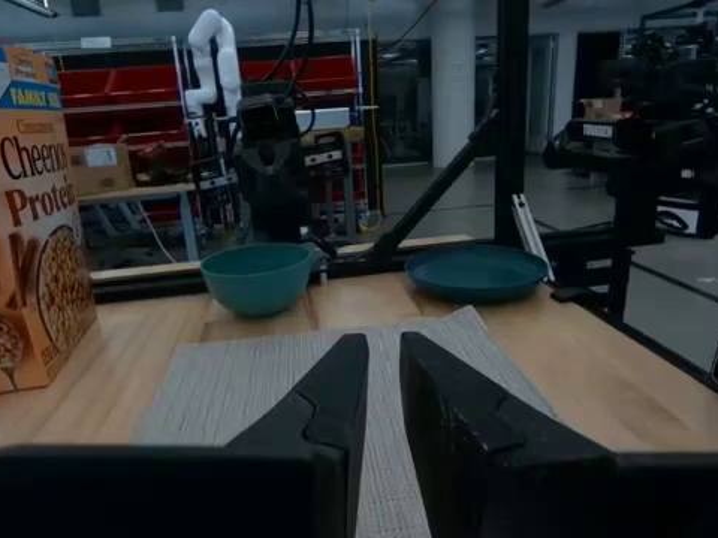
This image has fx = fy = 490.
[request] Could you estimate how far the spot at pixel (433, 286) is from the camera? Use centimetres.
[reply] 65.5cm
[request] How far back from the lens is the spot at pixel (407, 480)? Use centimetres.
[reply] 35.0cm
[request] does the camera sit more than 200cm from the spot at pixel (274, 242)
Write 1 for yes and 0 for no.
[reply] 0
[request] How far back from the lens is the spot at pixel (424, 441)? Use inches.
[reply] 3.4in
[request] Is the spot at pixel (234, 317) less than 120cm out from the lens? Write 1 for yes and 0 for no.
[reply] 1
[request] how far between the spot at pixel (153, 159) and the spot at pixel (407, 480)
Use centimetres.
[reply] 293.8cm
